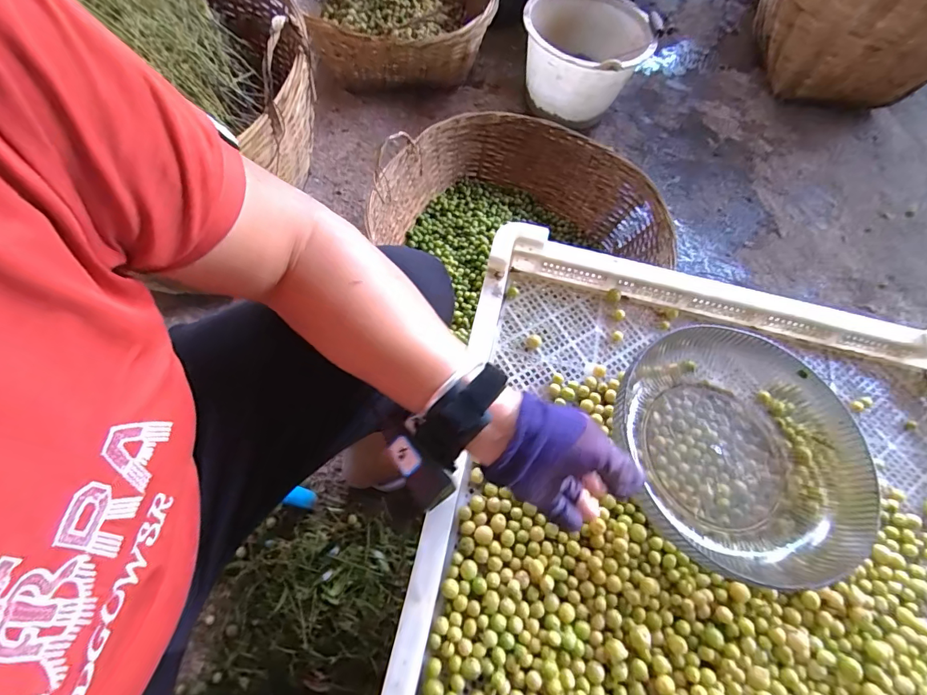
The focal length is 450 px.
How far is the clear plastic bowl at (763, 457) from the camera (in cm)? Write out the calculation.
Edge pixels: (614, 438), (863, 438)
Physical size ≈ 25.5 cm
Size in the image = 863 - 614 = 249 px
Distance = focal length · physical size / size in the image = 450 · 25.5 / 249 = 46.1 cm
